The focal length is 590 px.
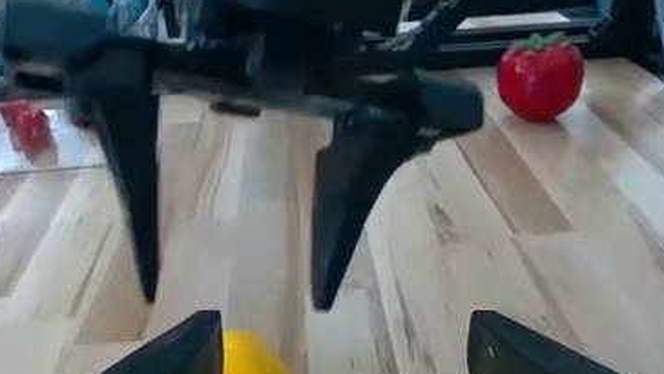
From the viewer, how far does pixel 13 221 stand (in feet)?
1.325

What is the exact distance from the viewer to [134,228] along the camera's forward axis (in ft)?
0.668

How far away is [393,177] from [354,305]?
142 mm

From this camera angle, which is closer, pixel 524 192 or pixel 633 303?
pixel 633 303

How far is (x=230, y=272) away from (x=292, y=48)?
0.562 feet

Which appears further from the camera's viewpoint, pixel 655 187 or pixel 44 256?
pixel 655 187

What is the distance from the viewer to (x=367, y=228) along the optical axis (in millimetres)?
382

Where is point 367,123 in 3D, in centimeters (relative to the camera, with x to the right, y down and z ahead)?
(1.3, -2.4, 22.8)

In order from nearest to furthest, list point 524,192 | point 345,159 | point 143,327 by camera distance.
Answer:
1. point 345,159
2. point 143,327
3. point 524,192

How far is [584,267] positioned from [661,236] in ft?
0.207

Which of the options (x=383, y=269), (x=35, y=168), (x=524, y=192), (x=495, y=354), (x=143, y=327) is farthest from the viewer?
(x=35, y=168)

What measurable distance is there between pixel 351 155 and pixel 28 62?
0.380ft

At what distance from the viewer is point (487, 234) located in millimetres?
372

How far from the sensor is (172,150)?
491 millimetres

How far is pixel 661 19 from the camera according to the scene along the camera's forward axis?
1.912 ft

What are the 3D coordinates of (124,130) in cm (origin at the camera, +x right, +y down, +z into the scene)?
(-7.0, -1.9, 19.8)

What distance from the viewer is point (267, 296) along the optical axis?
32.7cm

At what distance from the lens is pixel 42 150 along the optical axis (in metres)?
0.496

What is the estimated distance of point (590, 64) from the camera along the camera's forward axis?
2.043 feet

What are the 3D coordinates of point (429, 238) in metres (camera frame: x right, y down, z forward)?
(0.060, 0.032, 0.372)

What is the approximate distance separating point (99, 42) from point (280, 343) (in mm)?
172

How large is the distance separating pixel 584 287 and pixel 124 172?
0.252 meters

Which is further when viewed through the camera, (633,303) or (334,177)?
(633,303)
